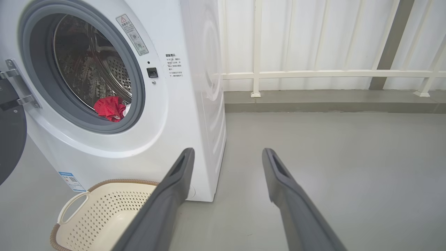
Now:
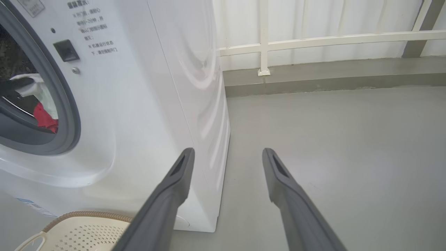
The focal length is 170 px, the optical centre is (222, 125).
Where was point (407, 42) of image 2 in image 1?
[372, 77]
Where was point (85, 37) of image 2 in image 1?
[169, 69]
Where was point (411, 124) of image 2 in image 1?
[366, 139]
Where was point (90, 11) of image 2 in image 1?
[175, 58]
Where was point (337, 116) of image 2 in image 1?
[310, 131]
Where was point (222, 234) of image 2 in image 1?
[217, 206]
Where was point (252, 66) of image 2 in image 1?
[246, 89]
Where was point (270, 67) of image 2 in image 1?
[261, 91]
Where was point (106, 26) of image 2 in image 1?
[180, 65]
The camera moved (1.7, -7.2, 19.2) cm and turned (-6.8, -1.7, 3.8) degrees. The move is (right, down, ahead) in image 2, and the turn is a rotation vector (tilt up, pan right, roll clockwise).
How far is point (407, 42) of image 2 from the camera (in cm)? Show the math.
In image 1: (372, 77)
Lens distortion: too large to triangulate
Estimated depth ~ 86.8 cm
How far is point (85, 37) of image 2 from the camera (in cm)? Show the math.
In image 1: (169, 69)
Lens distortion: too large to triangulate
Estimated depth ~ 15.4 cm
